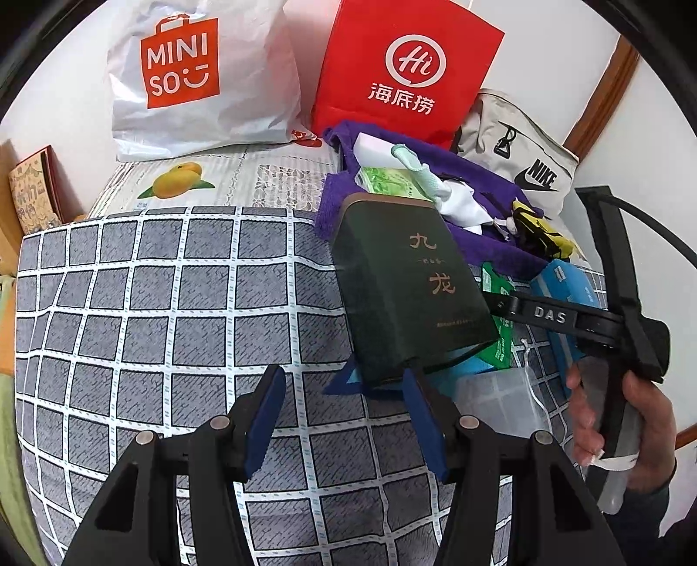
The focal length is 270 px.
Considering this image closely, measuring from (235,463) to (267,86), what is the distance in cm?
31.5

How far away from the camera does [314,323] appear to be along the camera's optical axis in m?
0.18

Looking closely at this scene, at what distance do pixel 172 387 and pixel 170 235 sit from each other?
0.11 metres

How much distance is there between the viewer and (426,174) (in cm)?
22.9

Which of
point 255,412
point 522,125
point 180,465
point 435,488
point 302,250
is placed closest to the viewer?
point 180,465

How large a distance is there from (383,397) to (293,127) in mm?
345

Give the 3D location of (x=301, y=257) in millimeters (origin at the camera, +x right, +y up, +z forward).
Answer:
(-32, 34, 196)

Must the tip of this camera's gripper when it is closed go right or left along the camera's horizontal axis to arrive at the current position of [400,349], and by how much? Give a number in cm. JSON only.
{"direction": "right", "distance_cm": 2.8}

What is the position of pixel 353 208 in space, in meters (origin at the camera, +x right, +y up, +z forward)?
(0.007, 0.062, 0.170)

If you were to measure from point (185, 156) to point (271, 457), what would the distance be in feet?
1.09

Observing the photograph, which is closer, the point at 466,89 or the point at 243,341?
the point at 243,341

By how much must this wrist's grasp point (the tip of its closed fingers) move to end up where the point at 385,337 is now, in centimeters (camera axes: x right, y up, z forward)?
(2.2, 1.7, 0.6)

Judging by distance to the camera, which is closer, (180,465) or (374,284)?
(180,465)

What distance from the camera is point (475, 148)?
0.37m

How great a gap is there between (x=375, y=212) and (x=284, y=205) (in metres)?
0.11

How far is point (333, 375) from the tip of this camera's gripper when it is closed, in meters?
0.04

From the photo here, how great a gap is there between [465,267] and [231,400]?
173 millimetres

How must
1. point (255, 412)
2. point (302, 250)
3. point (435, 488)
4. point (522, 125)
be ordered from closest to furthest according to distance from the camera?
1. point (255, 412)
2. point (435, 488)
3. point (302, 250)
4. point (522, 125)

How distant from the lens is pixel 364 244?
6.16 inches

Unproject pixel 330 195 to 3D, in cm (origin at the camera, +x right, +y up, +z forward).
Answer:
(-1.0, 8.0, 18.8)

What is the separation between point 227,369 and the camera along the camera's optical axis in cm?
15.2

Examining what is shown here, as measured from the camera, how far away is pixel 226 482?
5.3cm

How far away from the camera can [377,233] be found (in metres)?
0.16

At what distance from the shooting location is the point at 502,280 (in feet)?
0.87

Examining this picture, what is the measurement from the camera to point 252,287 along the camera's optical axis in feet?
0.59

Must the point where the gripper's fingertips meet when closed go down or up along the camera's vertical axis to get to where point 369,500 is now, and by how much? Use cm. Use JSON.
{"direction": "down", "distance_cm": 8.3}

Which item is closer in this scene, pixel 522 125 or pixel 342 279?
pixel 342 279
